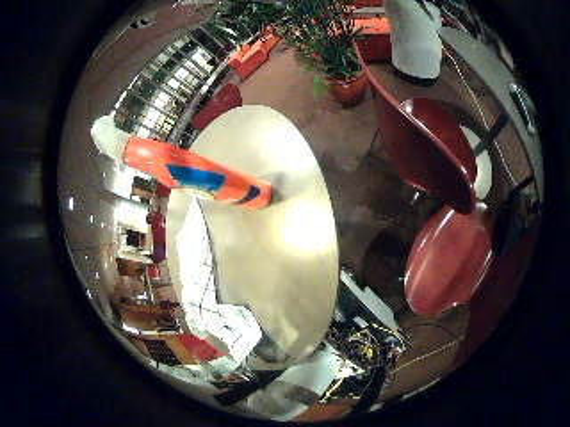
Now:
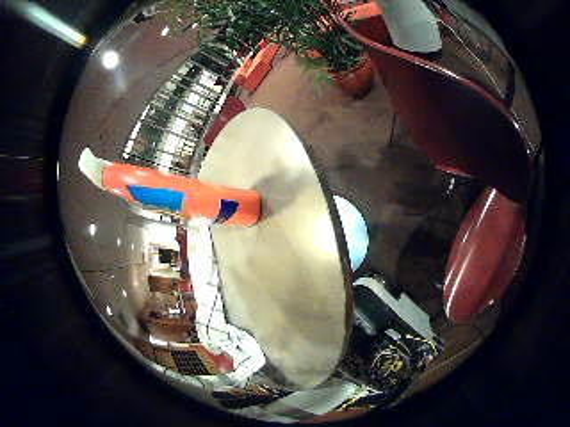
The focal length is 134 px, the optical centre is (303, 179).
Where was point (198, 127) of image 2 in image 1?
[181, 104]
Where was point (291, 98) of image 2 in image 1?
[282, 93]
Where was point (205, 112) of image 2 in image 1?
[191, 91]
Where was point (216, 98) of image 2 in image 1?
[204, 78]
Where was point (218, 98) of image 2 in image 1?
[206, 78]
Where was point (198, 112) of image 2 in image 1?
[183, 89]
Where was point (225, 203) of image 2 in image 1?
[252, 188]
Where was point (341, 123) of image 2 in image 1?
[327, 127]
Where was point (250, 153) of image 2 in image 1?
[258, 148]
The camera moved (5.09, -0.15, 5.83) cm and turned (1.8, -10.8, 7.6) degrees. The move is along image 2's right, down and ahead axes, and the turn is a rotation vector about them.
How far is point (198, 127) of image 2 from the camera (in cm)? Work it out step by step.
In image 1: (181, 104)
Lens distortion: too large to triangulate
Depth ≈ 396.3 cm
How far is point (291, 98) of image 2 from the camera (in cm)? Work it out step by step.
In image 1: (282, 93)
Lens distortion: too large to triangulate
Depth ≈ 179.1 cm
